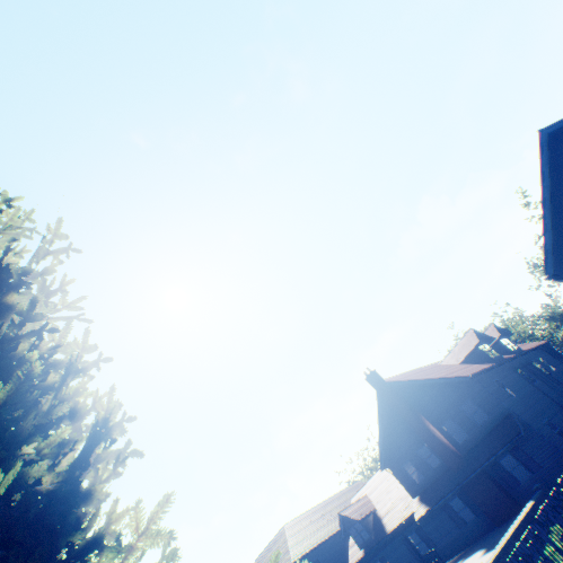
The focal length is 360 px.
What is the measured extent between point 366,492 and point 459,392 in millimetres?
16921

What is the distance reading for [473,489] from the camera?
925 inches

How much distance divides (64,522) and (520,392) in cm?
3035

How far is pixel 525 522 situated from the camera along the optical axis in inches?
590

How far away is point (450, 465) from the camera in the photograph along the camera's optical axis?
965 inches

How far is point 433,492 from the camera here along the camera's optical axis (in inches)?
994

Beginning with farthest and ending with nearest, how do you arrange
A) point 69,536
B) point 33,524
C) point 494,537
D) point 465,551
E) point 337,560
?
point 337,560, point 465,551, point 494,537, point 33,524, point 69,536

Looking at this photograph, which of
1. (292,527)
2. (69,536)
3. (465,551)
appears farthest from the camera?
(292,527)

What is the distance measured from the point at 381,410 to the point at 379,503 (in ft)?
32.0

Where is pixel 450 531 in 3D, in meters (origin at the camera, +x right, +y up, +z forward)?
(11.76, -17.66, 24.98)

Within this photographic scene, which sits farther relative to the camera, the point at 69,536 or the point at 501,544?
the point at 501,544

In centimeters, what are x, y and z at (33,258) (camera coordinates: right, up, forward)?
(-391, 33, 544)

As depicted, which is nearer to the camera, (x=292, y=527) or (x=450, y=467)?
(x=450, y=467)

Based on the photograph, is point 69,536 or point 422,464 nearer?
point 69,536

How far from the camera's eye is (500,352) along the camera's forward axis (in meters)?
33.7

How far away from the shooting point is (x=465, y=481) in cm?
2305

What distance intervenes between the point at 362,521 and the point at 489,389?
16501mm

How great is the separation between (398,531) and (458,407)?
9412 millimetres

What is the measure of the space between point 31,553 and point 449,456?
27691 millimetres

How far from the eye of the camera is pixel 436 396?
25944 millimetres

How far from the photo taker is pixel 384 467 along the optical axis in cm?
2829

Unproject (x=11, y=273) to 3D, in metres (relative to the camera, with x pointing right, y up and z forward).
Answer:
(-3.52, 0.08, 4.47)

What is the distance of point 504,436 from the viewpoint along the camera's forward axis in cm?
2209
